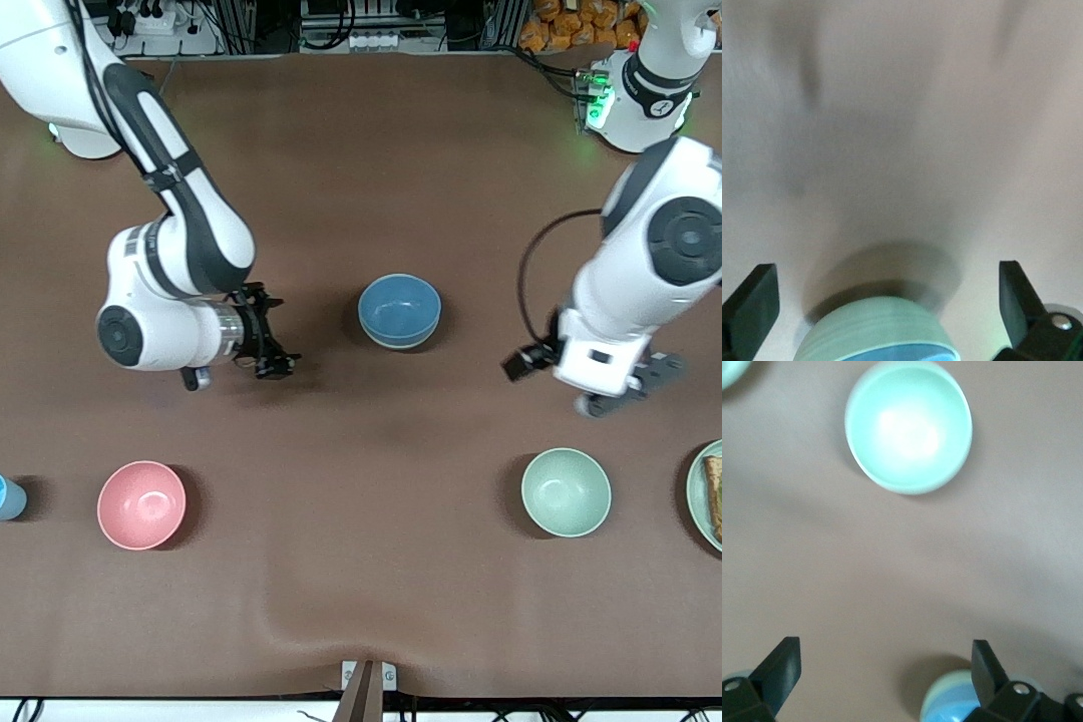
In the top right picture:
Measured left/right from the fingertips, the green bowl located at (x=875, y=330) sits 1.7 cm to the left.
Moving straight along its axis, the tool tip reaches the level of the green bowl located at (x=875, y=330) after 9.1 cm.
